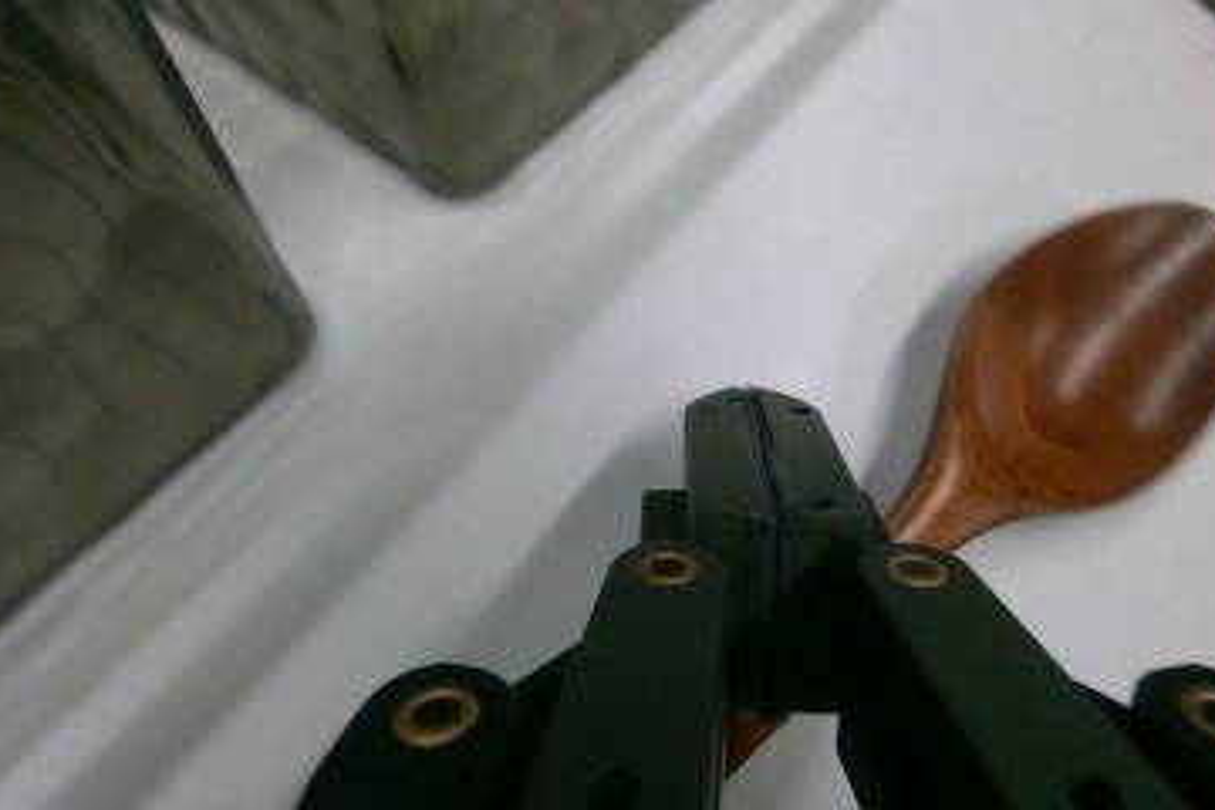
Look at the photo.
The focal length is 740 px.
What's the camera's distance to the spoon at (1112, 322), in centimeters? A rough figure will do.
around 11 centimeters
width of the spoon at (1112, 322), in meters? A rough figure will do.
around 0.04 meters
